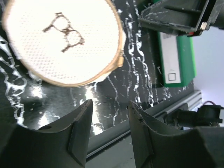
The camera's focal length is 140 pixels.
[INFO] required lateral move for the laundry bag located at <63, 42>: left
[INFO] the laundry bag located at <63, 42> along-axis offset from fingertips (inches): 3.6
